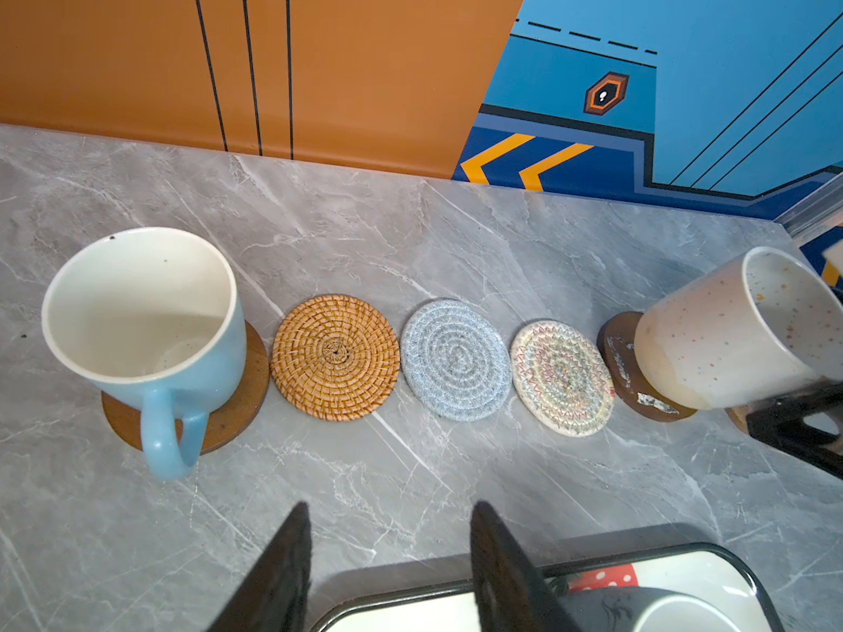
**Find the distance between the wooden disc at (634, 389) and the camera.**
~34.5 cm

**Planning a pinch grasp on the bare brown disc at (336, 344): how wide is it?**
~10.5 cm

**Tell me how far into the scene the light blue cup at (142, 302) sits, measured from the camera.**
~22.5 cm

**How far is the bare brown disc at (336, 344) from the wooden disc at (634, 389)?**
~28.4 cm

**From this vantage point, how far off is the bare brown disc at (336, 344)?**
~30.8 cm

